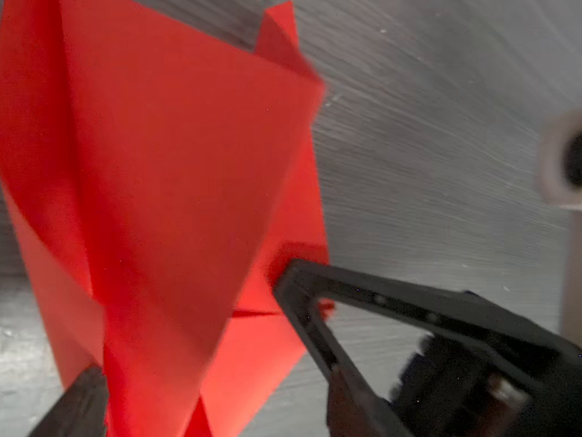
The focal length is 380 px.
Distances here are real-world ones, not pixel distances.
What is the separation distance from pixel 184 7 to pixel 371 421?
0.384 ft

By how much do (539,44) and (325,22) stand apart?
213mm

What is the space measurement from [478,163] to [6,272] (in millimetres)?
275

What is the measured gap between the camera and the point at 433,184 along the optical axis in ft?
0.804

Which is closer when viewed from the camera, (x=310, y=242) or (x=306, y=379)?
(x=310, y=242)

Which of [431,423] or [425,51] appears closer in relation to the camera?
[431,423]

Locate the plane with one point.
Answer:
[163,181]

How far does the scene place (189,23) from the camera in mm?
116

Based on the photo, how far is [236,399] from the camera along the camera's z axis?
13.8 centimetres

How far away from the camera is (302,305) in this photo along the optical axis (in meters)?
0.136

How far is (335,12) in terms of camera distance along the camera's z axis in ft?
0.521

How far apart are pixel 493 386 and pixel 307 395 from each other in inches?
4.33

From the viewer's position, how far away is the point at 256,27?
13.4cm

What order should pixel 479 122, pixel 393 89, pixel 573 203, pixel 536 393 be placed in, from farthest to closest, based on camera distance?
pixel 479 122 → pixel 393 89 → pixel 573 203 → pixel 536 393

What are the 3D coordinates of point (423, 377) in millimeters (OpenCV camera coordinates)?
(41, 48, 141)

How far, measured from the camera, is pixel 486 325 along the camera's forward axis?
0.126m

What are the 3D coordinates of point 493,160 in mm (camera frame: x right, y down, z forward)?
(134, -39, 289)

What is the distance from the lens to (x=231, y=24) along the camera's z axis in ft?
0.417
